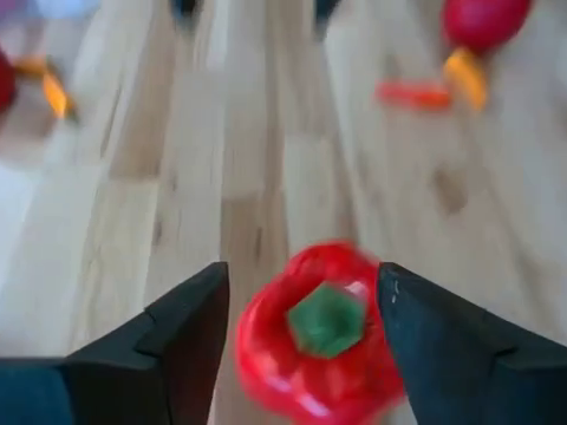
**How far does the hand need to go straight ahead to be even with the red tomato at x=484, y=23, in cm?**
approx. 22.5 centimetres

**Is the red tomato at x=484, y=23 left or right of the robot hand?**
right

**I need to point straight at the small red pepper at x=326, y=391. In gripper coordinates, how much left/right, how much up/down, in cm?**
0.8 centimetres right / 4.5 centimetres down

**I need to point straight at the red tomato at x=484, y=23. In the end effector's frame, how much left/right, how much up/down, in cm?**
15.0 centimetres right / 9.5 centimetres up

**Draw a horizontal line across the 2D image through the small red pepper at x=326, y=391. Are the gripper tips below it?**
nope

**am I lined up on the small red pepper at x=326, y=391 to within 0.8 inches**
nope

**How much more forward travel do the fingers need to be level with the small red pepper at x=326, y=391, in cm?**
approx. 0.5 centimetres

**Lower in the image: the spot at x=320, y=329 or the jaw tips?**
the spot at x=320, y=329

